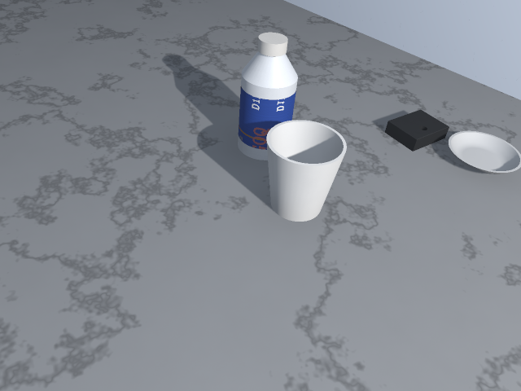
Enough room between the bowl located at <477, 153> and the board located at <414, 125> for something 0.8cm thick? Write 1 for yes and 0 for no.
1
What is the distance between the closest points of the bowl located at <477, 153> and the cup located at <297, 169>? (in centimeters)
17.9cm
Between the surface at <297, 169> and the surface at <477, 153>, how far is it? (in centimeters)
28.8cm
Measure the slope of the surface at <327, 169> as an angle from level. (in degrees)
82°
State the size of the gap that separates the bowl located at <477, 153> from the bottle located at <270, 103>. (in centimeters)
19.2cm
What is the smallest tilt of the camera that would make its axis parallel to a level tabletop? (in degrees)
41°
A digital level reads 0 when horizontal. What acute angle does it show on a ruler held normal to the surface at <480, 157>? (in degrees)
90°
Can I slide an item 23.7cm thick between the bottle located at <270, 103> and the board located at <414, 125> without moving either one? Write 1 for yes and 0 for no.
0
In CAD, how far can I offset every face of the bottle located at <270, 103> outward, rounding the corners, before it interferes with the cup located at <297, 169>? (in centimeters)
4.1cm
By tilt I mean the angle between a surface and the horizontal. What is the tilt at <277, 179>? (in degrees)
82°
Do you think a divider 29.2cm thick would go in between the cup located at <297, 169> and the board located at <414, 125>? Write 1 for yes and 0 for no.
0
